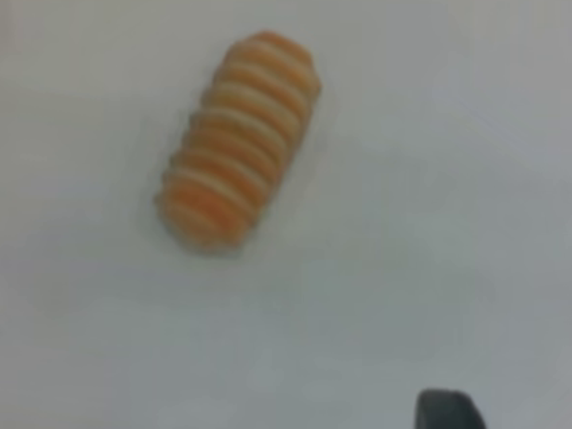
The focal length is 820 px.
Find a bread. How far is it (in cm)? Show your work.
Location: (238, 141)
Edge pixels: (190, 119), (289, 166)
Size in pixels = sqrt((289 - 190)^2 + (166 - 119)^2) = 110 px
Real size ≈ 6.3 cm
Distance from the camera = focal length * real size / size in pixels = 820 * 6.3 / 110 = 47.0 cm
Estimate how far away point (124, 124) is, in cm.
51.0
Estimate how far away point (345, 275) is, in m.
0.476
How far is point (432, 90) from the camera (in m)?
0.542
